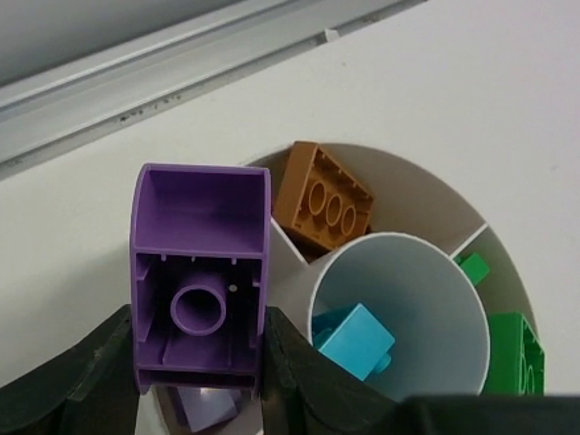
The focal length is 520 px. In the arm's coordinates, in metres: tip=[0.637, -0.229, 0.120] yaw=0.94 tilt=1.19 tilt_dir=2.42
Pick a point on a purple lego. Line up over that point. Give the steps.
Purple lego: at (201, 254)
Where the gripper would land: (198, 317)
Gap right in the image ≈ -0.005 m
Gap up in the image ≈ 0.010 m
Image right, in the arm's axes = (cos(yaw), sin(yaw)) = (cos(0.94), sin(0.94)) = (0.590, 0.808)
Image up, in the arm's axes = (-sin(yaw), cos(yaw)) = (-0.808, 0.590)
Move = gap right × image right + gap up × image up = -0.005 × (0.590, 0.808) + 0.010 × (-0.808, 0.590) = (-0.011, 0.002) m
Target = tip + move = (0.637, -0.229) + (-0.011, 0.002) = (0.626, -0.227) m
Length of the move = √((-0.011)² + 0.002²) = 0.011 m
Lined up to begin with (within 0.02 m)? 0.011 < 0.02, so yes
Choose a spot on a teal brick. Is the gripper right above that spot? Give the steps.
Teal brick: at (358, 340)
Where the gripper would land: (198, 317)
Gap right in the image ≈ 0.060 m
Gap up in the image ≈ -0.002 m
Image right, in the arm's axes = (cos(yaw), sin(yaw)) = (cos(0.94), sin(0.94)) = (0.590, 0.808)
Image up, in the arm's axes = (-sin(yaw), cos(yaw)) = (-0.808, 0.590)
Move = gap right × image right + gap up × image up = 0.060 × (0.590, 0.808) + (-0.002) × (-0.808, 0.590) = (0.037, 0.047) m
Target = tip + move = (0.637, -0.229) + (0.037, 0.047) = (0.674, -0.182) m
Length of the move = √(0.037² + 0.047²) = 0.060 m
Lined up (within 0.02 m)? 0.060 ≥ 0.02, so no
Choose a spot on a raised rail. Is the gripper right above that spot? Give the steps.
Raised rail: at (123, 82)
Where the gripper would land: (198, 317)
Gap right in the image ≈ -0.024 m
Gap up in the image ≈ 0.163 m
Image right, in the arm's axes = (cos(yaw), sin(yaw)) = (cos(0.94), sin(0.94)) = (0.590, 0.808)
Image up, in the arm's axes = (-sin(yaw), cos(yaw)) = (-0.808, 0.590)
Move = gap right × image right + gap up × image up = -0.024 × (0.590, 0.808) + 0.163 × (-0.808, 0.590) = (-0.146, 0.077) m
Target = tip + move = (0.637, -0.229) + (-0.146, 0.077) = (0.491, -0.152) m
Length of the move = √((-0.146)² + 0.077²) = 0.165 m
Lined up (within 0.02 m)? 0.165 ≥ 0.02, so no
